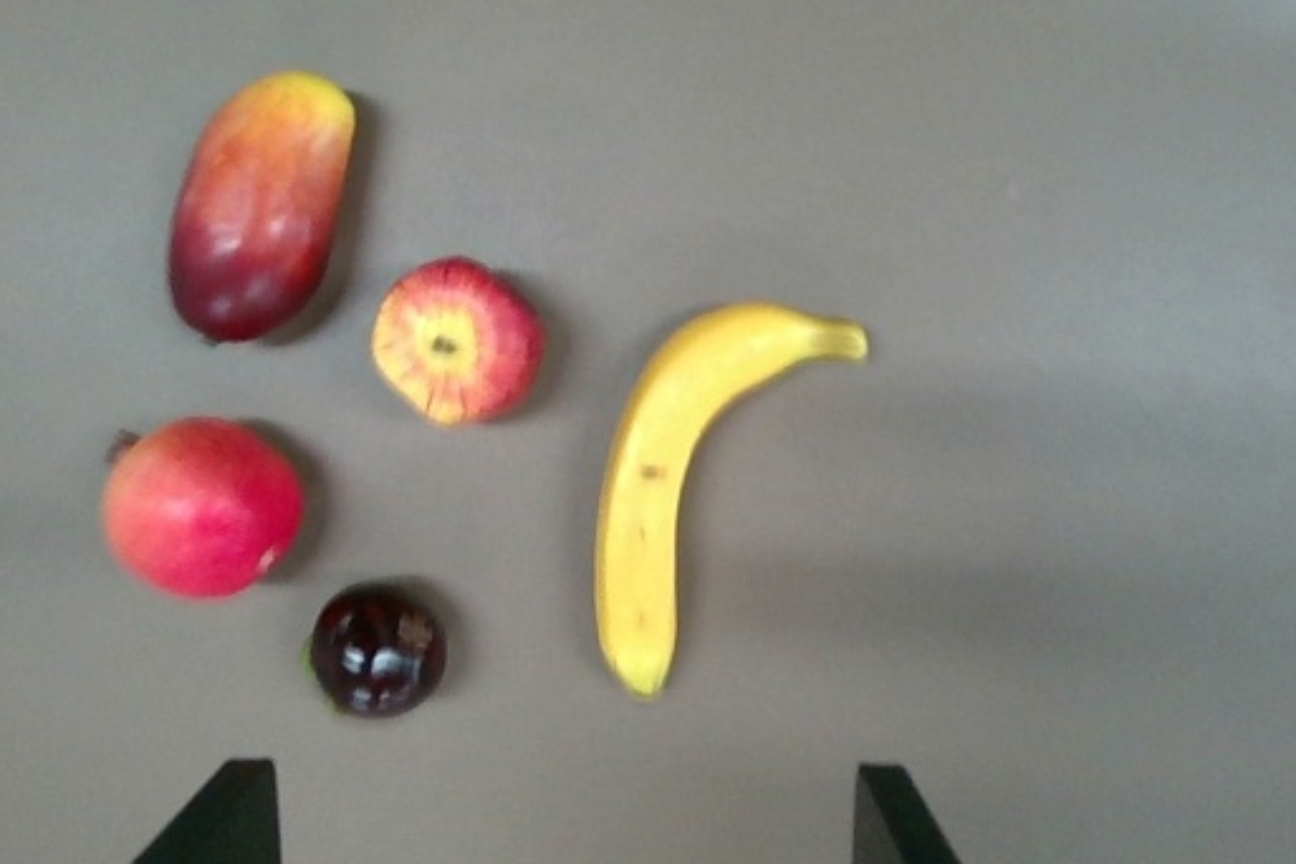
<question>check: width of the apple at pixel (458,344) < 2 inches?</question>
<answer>No.</answer>
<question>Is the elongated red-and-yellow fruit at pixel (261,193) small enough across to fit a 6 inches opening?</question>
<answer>Yes.</answer>
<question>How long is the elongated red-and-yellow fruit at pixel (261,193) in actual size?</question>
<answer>Roughly 4.5 inches.</answer>
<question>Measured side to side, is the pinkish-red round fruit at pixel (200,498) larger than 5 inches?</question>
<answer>No.</answer>
